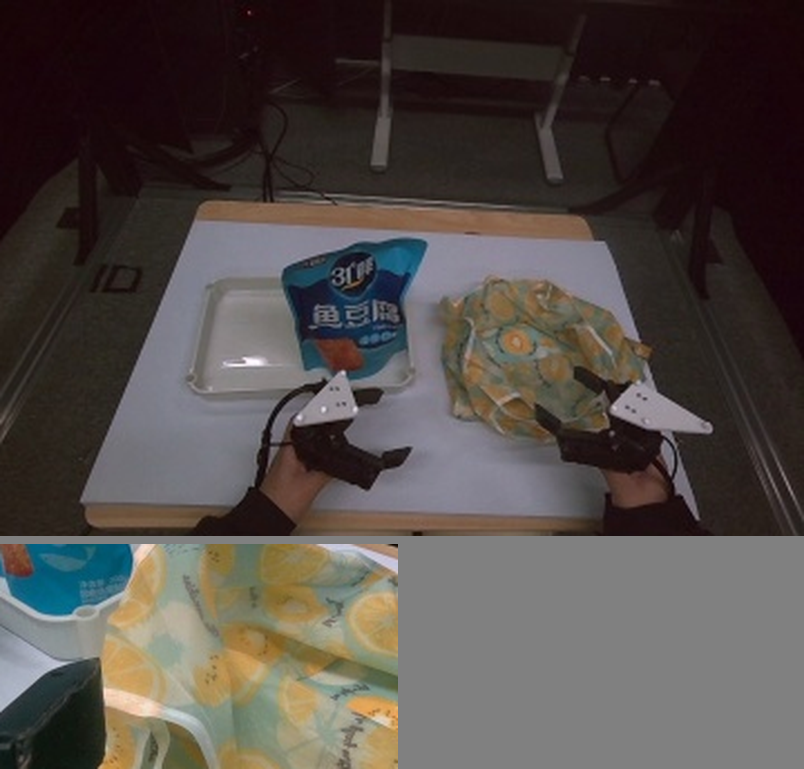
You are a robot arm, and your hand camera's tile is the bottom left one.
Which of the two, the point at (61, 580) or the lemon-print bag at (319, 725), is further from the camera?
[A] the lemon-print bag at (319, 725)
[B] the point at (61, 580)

[B]

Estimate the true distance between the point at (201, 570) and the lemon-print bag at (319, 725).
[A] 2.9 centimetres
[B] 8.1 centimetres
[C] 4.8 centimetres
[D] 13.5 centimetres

[B]

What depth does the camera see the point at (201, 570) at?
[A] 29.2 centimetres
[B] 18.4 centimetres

[B]

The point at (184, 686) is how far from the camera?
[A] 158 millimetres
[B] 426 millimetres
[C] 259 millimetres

[A]

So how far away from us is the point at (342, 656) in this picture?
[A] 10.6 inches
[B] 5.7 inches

[A]

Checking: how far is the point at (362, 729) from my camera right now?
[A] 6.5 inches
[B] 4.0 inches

[A]

